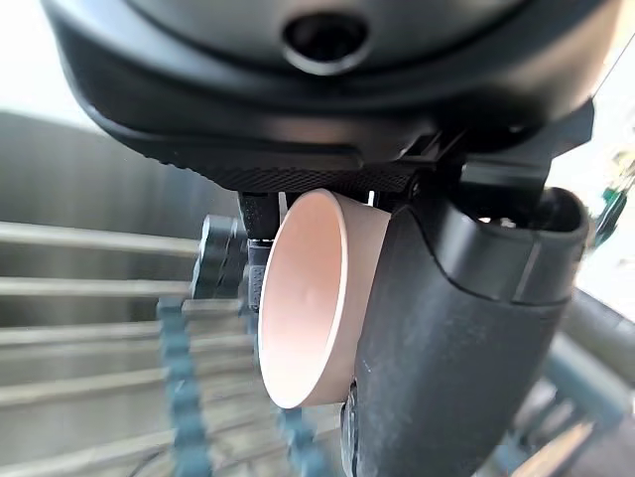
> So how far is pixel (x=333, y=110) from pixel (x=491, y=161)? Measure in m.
They're about 0.033 meters apart.
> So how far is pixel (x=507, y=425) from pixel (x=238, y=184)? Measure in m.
They're about 0.100 meters apart.
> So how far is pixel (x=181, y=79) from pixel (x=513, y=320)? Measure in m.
They're about 0.077 meters apart.
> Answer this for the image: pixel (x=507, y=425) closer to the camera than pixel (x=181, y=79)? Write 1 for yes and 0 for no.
0
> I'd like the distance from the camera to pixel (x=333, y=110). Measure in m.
Roughly 0.052 meters from the viewpoint.
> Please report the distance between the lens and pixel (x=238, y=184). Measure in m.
It's roughly 0.094 meters from the lens.
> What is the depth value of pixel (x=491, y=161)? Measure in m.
Depth: 0.061 meters.
